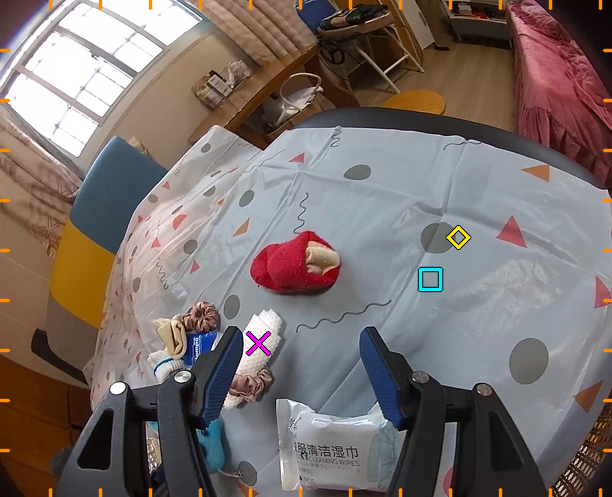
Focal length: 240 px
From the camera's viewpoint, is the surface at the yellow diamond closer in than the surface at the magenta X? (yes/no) Yes.
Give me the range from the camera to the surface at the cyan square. 15.7 cm.
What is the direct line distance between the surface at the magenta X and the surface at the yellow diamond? 18.9 cm.
